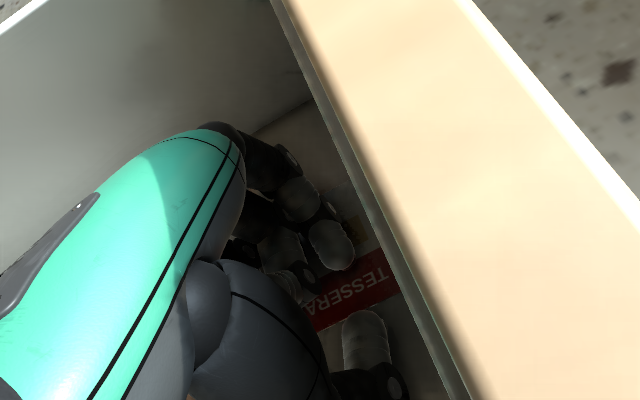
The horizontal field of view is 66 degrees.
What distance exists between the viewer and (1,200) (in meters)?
0.225

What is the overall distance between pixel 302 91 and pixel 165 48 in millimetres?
67

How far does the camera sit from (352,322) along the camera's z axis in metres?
0.164

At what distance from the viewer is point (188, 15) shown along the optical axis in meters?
0.181

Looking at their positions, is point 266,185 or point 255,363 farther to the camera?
point 266,185

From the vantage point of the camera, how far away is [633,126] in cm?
54.0

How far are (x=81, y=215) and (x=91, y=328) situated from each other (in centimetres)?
3.3

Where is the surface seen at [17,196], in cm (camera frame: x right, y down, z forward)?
(-14.0, -0.2, 22.6)

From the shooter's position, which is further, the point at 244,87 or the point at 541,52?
the point at 541,52

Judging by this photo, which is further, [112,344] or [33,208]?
[33,208]

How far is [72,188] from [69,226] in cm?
15.3

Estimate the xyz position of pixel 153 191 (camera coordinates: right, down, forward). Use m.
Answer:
(-0.036, -0.002, 0.105)

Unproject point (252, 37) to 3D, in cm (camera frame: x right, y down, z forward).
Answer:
(-2.7, -6.6, 19.8)

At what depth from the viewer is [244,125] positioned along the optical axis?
236mm

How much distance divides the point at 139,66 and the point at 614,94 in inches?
21.92

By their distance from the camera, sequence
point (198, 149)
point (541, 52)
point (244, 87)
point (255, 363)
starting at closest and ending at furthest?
1. point (255, 363)
2. point (198, 149)
3. point (244, 87)
4. point (541, 52)

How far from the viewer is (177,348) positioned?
0.085 m

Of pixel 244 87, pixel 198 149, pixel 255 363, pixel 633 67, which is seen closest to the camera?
pixel 255 363

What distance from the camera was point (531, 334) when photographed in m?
0.033

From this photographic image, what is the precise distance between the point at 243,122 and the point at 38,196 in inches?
4.04

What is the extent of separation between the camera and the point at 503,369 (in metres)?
0.033

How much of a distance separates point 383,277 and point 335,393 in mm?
65

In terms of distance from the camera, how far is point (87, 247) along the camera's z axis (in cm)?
8.9
